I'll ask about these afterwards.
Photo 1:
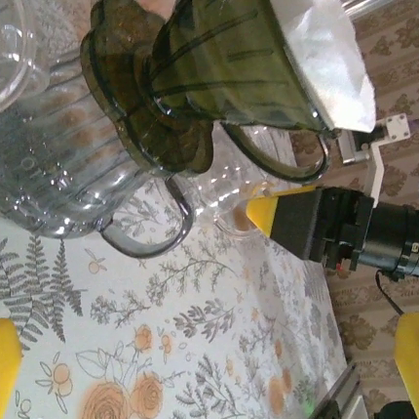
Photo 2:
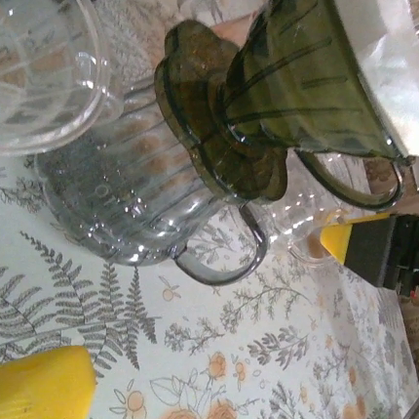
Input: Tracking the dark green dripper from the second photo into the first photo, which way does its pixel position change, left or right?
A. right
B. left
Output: B.
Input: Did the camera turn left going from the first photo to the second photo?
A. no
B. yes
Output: B.
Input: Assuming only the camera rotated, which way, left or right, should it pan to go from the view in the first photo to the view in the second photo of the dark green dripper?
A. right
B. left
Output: B.
